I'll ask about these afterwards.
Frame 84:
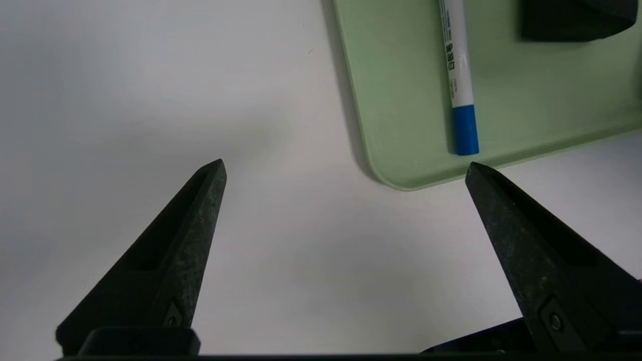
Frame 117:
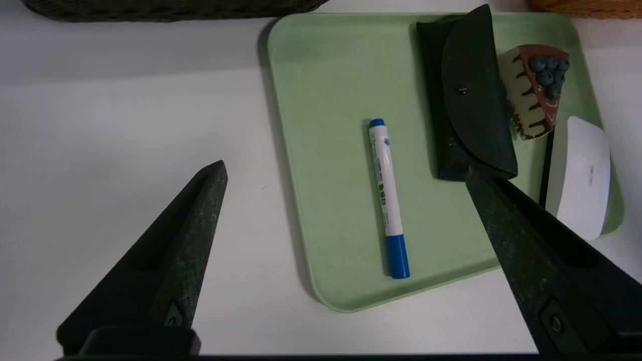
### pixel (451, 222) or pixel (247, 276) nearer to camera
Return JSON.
{"result": "pixel (247, 276)"}

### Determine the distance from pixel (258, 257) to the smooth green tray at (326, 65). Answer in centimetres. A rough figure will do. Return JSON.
{"result_cm": 19}

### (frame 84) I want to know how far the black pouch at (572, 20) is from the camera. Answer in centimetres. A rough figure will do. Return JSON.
{"result_cm": 24}

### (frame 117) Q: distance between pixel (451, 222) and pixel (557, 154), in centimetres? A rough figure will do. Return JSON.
{"result_cm": 15}

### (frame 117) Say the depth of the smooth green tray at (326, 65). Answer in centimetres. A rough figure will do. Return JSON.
{"result_cm": 31}

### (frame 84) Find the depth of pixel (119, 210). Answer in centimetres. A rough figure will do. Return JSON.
{"result_cm": 23}

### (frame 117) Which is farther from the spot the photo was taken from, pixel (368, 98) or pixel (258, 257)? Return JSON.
{"result": "pixel (368, 98)"}

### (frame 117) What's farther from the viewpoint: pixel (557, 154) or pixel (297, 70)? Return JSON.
{"result": "pixel (557, 154)"}

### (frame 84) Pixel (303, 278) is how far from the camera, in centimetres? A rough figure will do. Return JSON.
{"result_cm": 25}

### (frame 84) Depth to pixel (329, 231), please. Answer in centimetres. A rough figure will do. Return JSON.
{"result_cm": 25}

